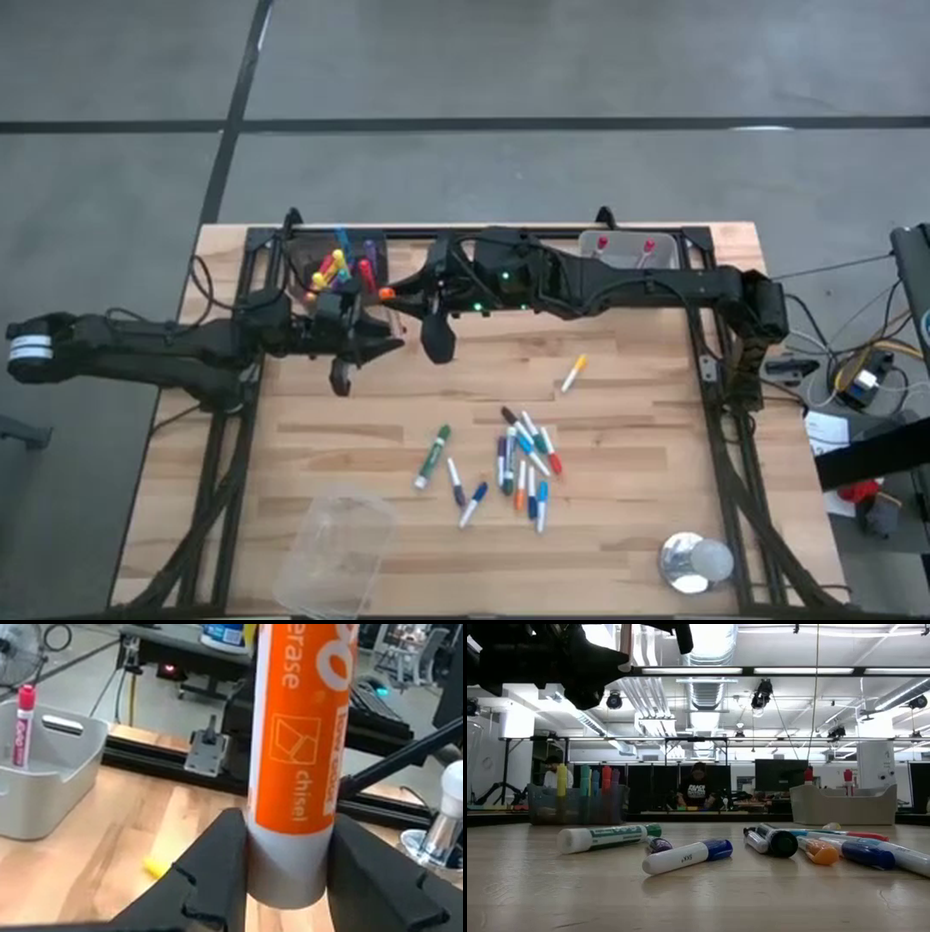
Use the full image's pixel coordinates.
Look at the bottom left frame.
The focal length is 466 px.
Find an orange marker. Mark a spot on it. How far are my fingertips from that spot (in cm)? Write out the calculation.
Where the fingertips would meet: pixel (292, 833), depth: about 11.0 cm
Orange marker: pixel (291, 660), depth: about 8.2 cm
Forward = object depth - fingertip depth = 8.2 - 11.0 = -2.8 cm
Right of the fingertips: about -0.3 cm
Down from the fingertips: about -3.5 cm
Straight-line distance = sqrt(forward^2 + right^2 + down^2) = sqrt((-2.8)^2 + (-0.3)^2 + (-3.5)^2) = 4.5 cm
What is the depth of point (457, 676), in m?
3.640
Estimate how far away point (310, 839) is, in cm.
9.2
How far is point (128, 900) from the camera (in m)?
0.431
